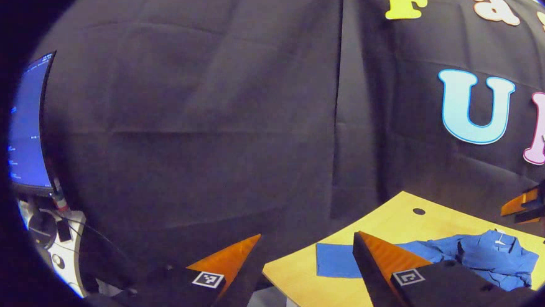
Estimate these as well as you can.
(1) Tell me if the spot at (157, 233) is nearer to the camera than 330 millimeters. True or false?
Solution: False.
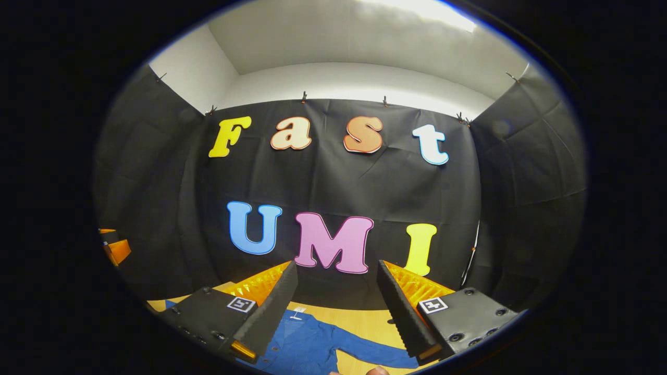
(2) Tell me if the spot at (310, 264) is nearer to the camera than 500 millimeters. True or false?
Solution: False.
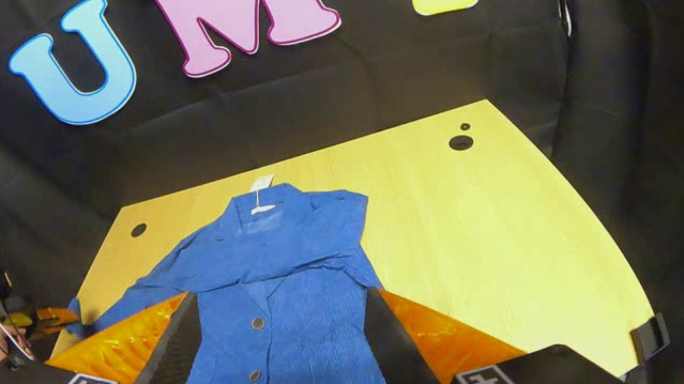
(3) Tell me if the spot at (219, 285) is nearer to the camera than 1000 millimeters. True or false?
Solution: True.
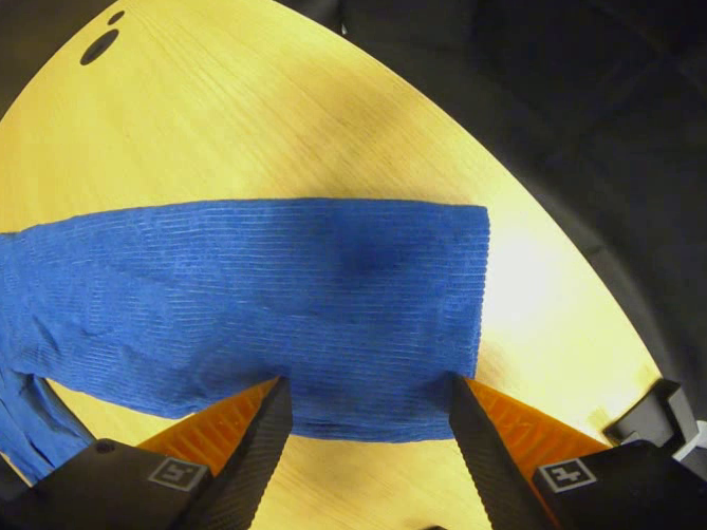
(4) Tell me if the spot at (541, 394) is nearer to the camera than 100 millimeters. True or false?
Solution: False.
